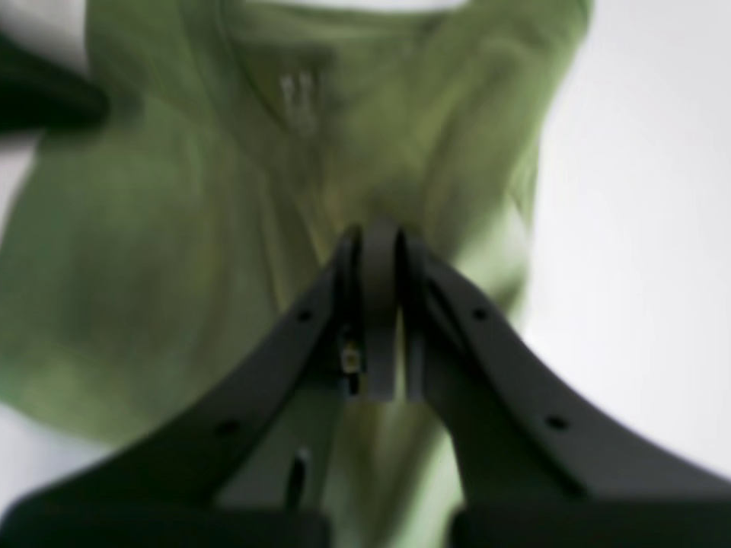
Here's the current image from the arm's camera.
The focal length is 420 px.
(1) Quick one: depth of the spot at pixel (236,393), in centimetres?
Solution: Depth: 6.6cm.
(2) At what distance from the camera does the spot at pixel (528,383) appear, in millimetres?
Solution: Depth: 63mm.
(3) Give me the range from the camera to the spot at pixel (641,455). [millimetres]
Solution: Somewhere near 50mm.
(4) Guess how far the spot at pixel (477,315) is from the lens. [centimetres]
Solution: Approximately 8.2cm.
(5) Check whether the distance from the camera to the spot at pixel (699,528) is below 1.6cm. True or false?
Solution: false
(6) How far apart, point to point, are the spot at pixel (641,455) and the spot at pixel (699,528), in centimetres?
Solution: 1.3cm or so.
